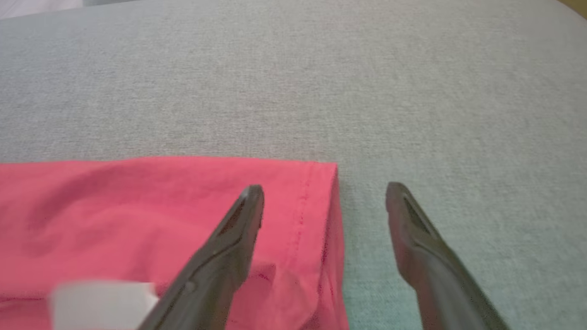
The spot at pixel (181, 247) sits 15 centimetres from the camera.
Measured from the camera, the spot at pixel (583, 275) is 14 centimetres away.
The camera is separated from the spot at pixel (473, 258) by 15 centimetres.
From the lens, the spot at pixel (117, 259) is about 15 centimetres away.
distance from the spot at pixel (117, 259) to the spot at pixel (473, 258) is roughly 17 centimetres
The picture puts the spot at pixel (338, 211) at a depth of 16 centimetres.
